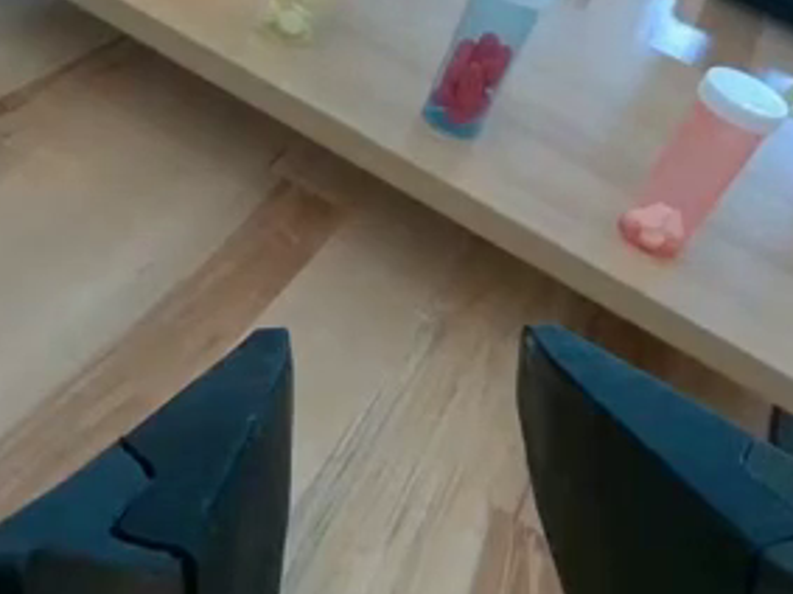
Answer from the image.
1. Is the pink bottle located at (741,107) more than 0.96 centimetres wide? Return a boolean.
true
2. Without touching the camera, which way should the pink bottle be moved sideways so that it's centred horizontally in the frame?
left
